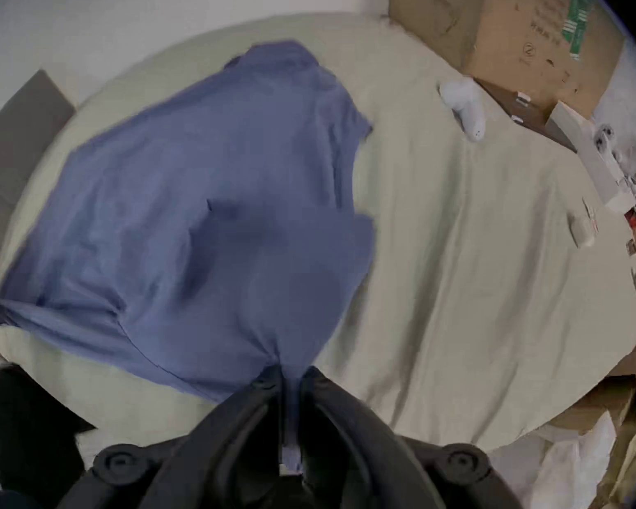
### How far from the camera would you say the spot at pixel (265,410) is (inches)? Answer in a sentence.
The estimated depth of the spot at pixel (265,410) from the camera is 2.6in.

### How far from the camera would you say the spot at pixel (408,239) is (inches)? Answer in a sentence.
The estimated depth of the spot at pixel (408,239) from the camera is 7.8in.

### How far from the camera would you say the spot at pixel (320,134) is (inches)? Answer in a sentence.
The estimated depth of the spot at pixel (320,134) from the camera is 9.3in.

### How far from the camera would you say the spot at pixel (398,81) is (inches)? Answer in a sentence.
The estimated depth of the spot at pixel (398,81) from the camera is 12.1in.

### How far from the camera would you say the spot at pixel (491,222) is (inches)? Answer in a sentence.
The estimated depth of the spot at pixel (491,222) from the camera is 8.1in.

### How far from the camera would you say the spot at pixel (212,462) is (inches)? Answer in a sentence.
The estimated depth of the spot at pixel (212,462) from the camera is 1.5in.

